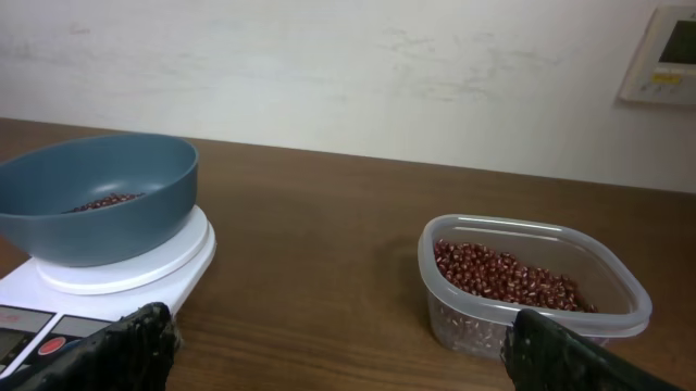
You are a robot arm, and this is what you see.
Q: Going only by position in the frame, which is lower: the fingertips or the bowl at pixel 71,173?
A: the fingertips
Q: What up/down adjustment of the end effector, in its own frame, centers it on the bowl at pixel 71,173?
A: down by 2.3 inches
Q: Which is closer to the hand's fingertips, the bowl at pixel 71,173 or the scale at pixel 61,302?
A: scale
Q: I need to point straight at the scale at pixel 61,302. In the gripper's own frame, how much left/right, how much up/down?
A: left by 8.9 inches, down by 4.8 inches
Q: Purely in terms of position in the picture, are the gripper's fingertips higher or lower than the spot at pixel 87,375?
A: higher
